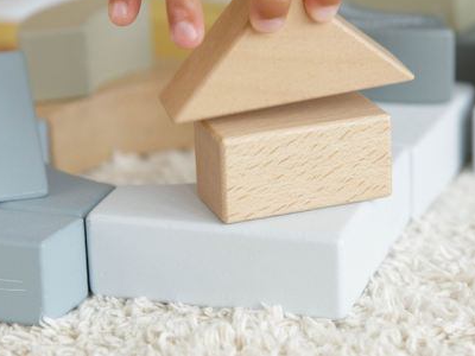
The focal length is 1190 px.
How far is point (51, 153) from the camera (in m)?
0.361
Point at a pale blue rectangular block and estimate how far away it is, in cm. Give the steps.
Position in the image: (244, 250)
Endpoints: (89, 253), (398, 236)
Apparent size = sqrt((398 - 89)^2 + (253 - 236)^2) = 309 px
Actual size ≈ 7.4 cm
Distance from the camera = focal length * actual size / apparent size = 1190 * 7.4 / 309 = 28.5 cm
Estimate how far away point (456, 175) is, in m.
0.360
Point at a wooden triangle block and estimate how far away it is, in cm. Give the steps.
Position in the image: (274, 64)
Endpoints: (170, 81), (388, 52)
Apparent size = sqrt((388 - 170)^2 + (81 - 52)^2) = 220 px
Actual size ≈ 5.1 cm
Distance from the camera = focal length * actual size / apparent size = 1190 * 5.1 / 220 = 27.6 cm
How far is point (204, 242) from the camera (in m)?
0.281
